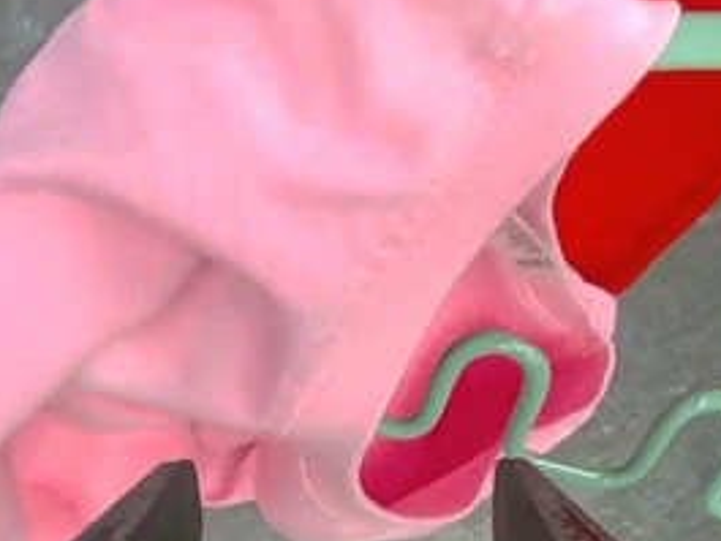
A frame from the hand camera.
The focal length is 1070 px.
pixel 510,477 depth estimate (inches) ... 5.3
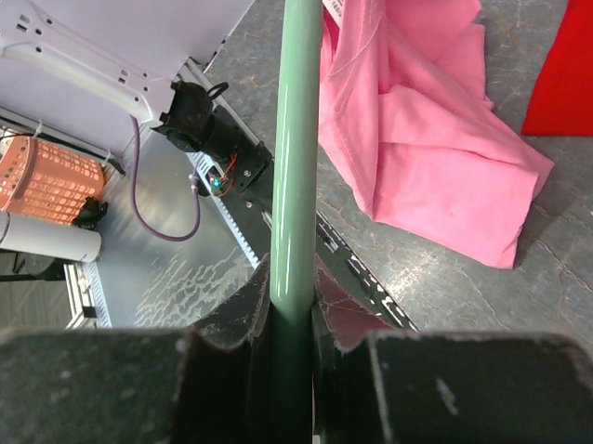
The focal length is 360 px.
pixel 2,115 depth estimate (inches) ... 26.5
